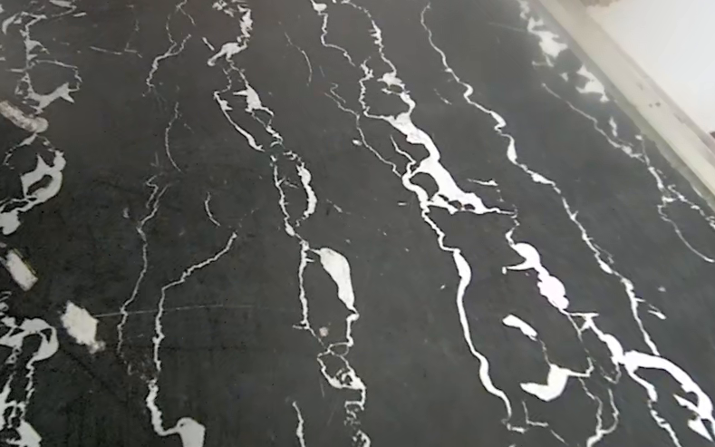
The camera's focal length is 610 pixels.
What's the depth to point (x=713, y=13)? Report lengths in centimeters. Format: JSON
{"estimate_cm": 31.2}
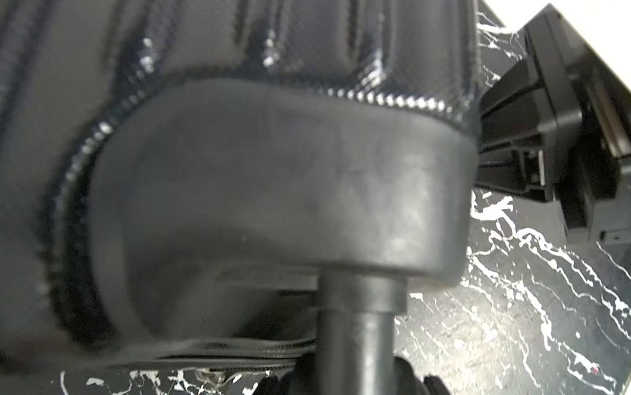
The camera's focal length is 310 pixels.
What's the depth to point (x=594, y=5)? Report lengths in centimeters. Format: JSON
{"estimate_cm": 8.8}
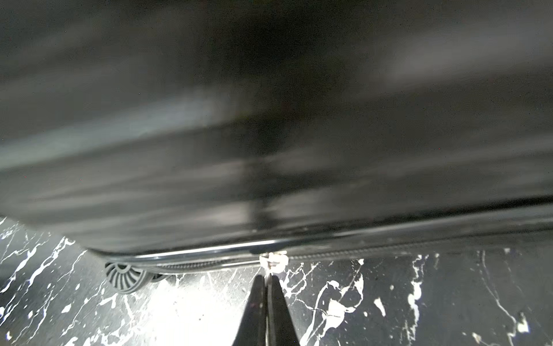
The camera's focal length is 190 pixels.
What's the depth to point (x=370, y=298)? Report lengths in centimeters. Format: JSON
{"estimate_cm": 15.5}
